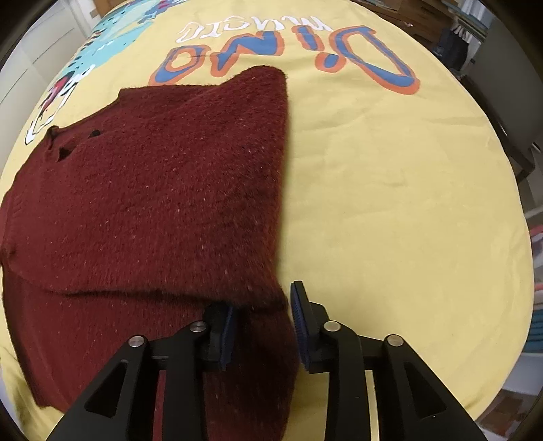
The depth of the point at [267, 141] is 5.0 inches.
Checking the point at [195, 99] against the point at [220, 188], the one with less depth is the point at [220, 188].
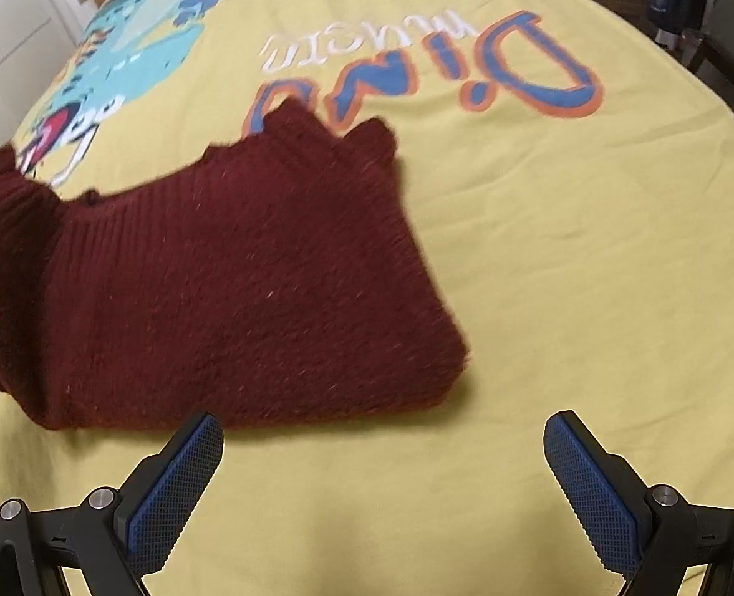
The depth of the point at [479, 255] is 9.0 inches.
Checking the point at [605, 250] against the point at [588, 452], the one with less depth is the point at [588, 452].
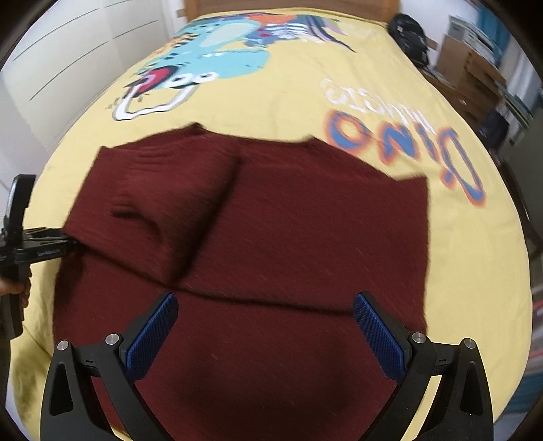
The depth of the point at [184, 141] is 8.9 inches.
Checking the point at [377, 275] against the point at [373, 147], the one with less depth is the point at [377, 275].
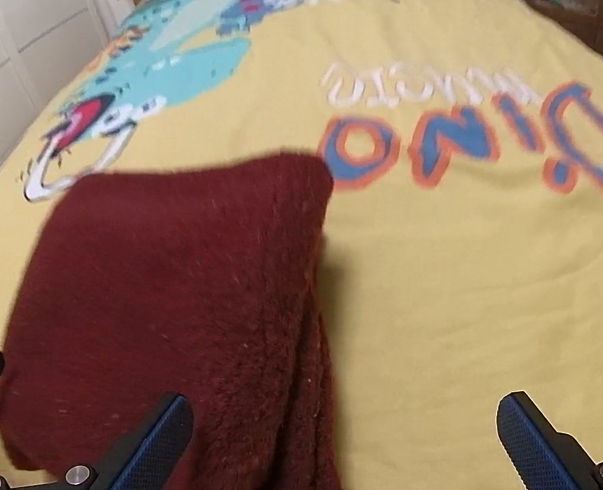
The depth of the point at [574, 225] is 8.8 inches.
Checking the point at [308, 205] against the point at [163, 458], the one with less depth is the point at [163, 458].
